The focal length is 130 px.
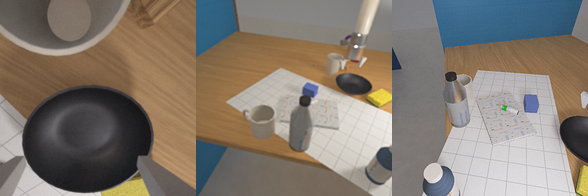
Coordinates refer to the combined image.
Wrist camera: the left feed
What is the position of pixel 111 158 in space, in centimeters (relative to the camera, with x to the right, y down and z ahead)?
(2.1, 9.6, 20.2)

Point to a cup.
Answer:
(54, 21)

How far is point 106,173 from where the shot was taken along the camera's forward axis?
7.79 inches

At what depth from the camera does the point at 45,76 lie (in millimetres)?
159

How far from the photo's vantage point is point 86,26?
0.14 meters

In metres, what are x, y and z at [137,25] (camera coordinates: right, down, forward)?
(0.047, -0.086, 0.155)

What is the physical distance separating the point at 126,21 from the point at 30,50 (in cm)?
13.0

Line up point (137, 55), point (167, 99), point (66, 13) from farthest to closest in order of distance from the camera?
point (167, 99) → point (137, 55) → point (66, 13)

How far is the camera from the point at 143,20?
13.8 centimetres

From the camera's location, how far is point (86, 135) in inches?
7.57

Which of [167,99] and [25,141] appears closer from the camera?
[25,141]

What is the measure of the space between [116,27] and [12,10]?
0.11 m

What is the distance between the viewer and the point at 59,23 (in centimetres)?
13.9

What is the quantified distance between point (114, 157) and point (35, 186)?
0.16 metres

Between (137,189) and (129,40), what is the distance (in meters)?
0.22

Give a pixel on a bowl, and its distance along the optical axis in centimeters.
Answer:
(87,138), 19.4 centimeters

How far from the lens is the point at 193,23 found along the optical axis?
0.534 feet

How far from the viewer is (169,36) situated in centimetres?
16.4

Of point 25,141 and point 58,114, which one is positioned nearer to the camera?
point 25,141
